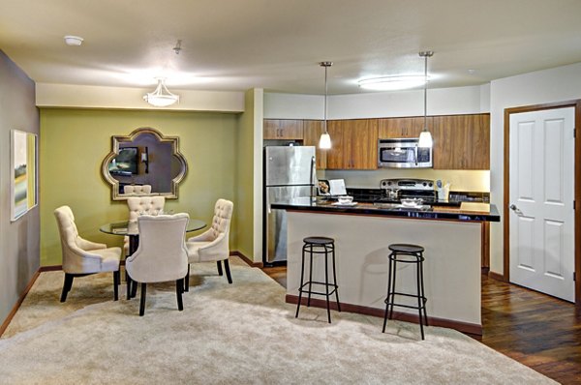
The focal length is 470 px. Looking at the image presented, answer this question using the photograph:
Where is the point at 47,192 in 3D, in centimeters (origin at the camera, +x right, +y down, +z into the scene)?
(-326, 1, 626)

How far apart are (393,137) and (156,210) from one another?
3.44 metres

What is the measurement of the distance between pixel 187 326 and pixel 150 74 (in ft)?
9.23

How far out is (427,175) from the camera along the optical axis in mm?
6793

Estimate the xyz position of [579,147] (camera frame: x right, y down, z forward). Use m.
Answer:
(2.94, -0.46, 4.74)

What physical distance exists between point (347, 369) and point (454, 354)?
0.86 m

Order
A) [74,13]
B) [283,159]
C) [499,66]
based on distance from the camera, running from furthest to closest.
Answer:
[283,159] > [499,66] > [74,13]

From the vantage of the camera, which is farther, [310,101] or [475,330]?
[310,101]

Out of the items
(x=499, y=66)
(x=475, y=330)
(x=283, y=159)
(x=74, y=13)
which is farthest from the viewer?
(x=283, y=159)

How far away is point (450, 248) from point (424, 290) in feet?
1.47

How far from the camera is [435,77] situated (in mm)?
5570

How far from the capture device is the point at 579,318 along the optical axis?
4.31 meters

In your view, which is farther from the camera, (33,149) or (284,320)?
(33,149)

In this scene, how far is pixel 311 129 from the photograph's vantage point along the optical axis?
686 centimetres

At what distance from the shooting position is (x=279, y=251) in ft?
21.4

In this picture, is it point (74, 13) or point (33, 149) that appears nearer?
point (74, 13)

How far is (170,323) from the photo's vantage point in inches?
162

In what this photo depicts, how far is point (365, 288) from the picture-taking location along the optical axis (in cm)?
436

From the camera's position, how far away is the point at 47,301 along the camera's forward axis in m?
4.82

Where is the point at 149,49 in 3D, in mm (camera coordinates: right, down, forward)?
(-1231, -1248, 4070)

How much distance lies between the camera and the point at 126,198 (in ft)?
21.4

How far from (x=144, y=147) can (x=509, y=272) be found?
16.6 ft

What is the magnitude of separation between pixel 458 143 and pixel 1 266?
17.6 ft
